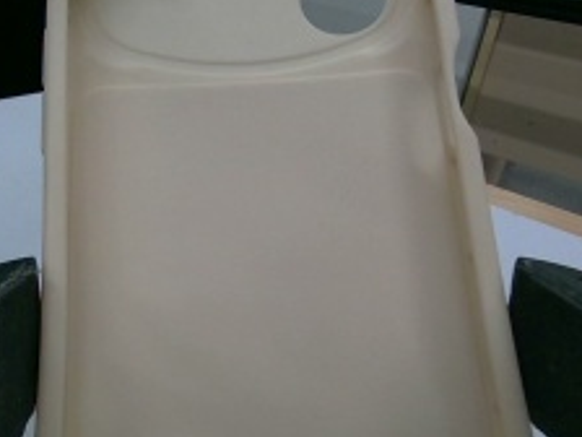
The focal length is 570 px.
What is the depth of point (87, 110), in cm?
12.5
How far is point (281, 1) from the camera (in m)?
0.136
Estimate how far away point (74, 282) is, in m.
0.108
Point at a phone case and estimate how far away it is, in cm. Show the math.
Position in the image: (287, 425)
Endpoints: (45, 252), (494, 252)
Apparent size = 494 - 45 = 449 px
Real size ≈ 7.8 cm
Distance from the camera = focal length × real size / apparent size = 570 × 7.8 / 449 = 9.9 cm
